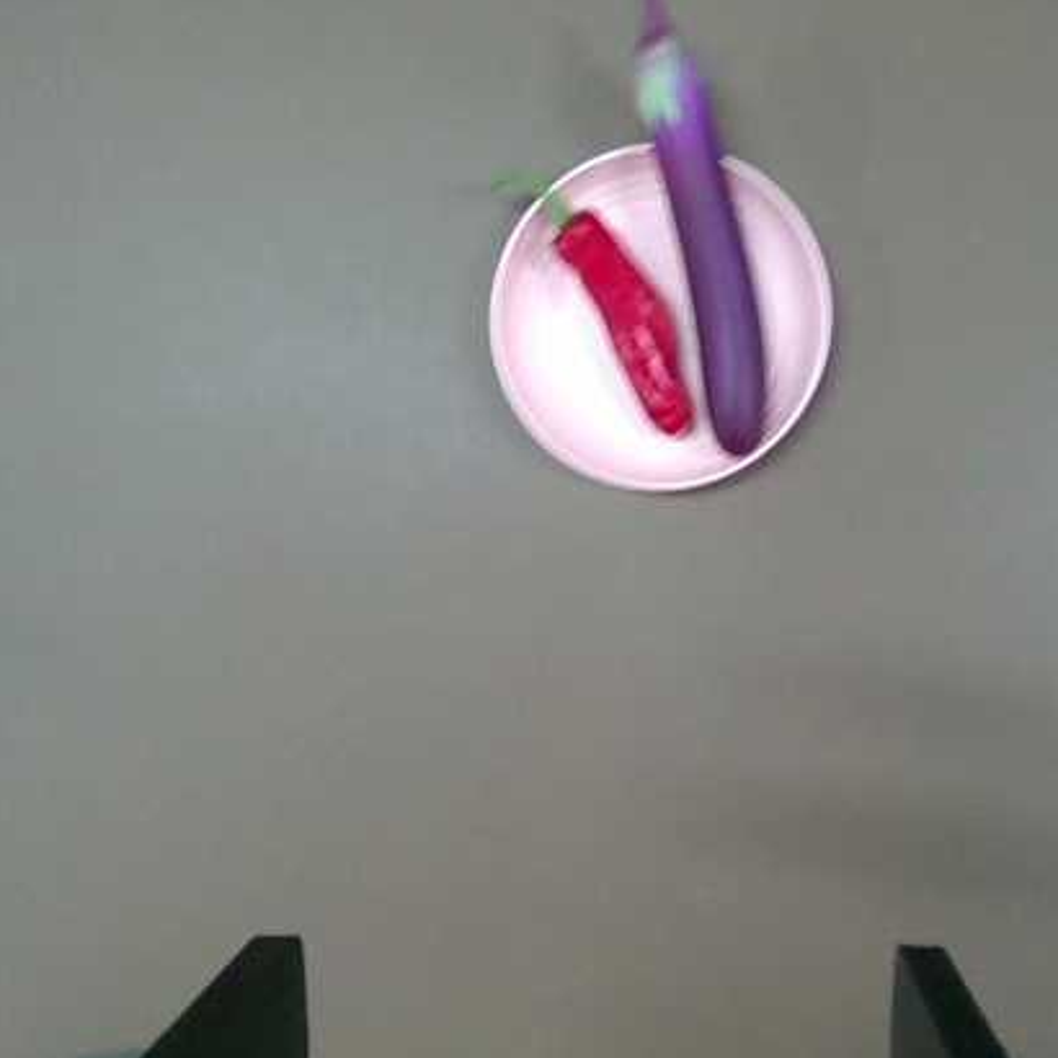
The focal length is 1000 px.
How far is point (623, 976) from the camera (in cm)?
65.7
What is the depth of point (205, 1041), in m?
0.120
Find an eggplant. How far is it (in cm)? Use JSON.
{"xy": [669, 91], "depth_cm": 52.9}
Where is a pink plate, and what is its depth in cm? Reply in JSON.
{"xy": [566, 388], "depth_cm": 61.1}
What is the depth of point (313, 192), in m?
0.611
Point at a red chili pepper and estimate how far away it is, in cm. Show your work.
Position in the image: (630, 305)
Opposite edges: (533, 173), (690, 412)
Span in pixels = sqrt((690 - 533)^2 + (412 - 173)^2) = 286 px
Real span ≈ 17.5 cm
Distance from the camera = focal length * real span / span in pixels = 1000 * 17.5 / 286 = 61.2 cm
